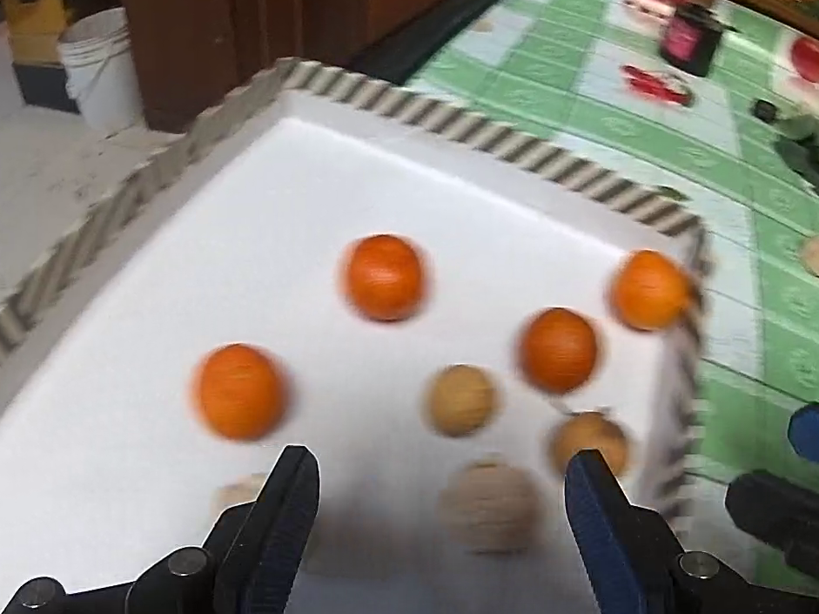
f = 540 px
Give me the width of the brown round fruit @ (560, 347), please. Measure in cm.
About 2.8 centimeters, judging by the image.
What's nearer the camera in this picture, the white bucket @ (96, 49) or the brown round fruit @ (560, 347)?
The brown round fruit is nearer the lens.
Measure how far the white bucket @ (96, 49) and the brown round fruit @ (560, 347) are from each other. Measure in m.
They're about 1.764 meters apart.
